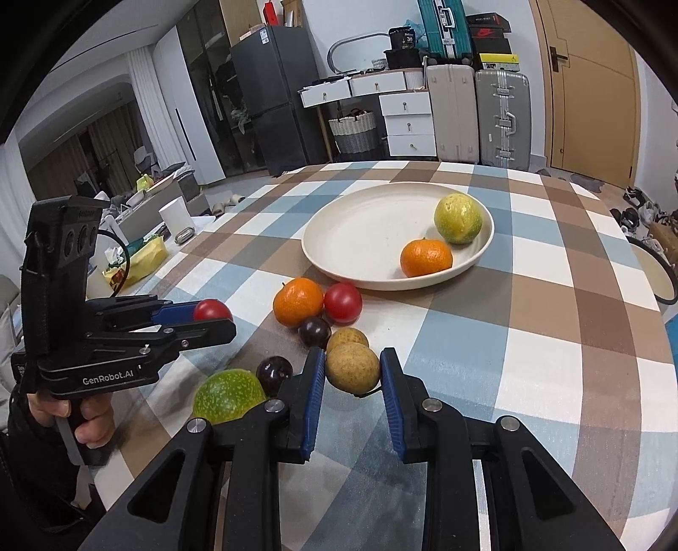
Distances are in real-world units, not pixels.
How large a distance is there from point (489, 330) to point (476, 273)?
2.52 inches

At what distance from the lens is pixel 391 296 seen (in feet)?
0.699

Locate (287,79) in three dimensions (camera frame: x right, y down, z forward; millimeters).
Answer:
(-547, -1812, 1607)

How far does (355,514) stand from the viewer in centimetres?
10.0

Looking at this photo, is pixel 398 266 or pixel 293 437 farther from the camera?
pixel 398 266

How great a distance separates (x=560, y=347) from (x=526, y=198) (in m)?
0.252

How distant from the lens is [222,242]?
0.381 m

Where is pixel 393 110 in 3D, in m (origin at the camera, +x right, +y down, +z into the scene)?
(0.303, -1.307, 1.521)

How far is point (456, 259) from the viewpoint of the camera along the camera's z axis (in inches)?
8.81

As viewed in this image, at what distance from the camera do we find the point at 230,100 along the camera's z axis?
2.016m

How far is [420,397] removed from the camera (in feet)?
0.269

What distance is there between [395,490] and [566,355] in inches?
5.64

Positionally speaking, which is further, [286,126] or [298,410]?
[286,126]

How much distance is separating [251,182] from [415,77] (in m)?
2.086

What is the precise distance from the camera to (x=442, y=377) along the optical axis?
0.498 feet

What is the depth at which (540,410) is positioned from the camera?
114 millimetres

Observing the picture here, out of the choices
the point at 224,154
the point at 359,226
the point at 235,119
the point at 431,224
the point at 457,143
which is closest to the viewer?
the point at 431,224

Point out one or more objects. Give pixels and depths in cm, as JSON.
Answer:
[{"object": "round cream plate", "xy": [360, 229], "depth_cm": 29.6}, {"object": "small orange mandarin", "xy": [425, 258], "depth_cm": 18.7}, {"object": "speckled green fruit", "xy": [226, 394], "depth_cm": 12.6}, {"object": "round brown fruit", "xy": [352, 368], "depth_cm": 10.6}, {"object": "yellow-green citrus fruit", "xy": [458, 218], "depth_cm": 21.2}]
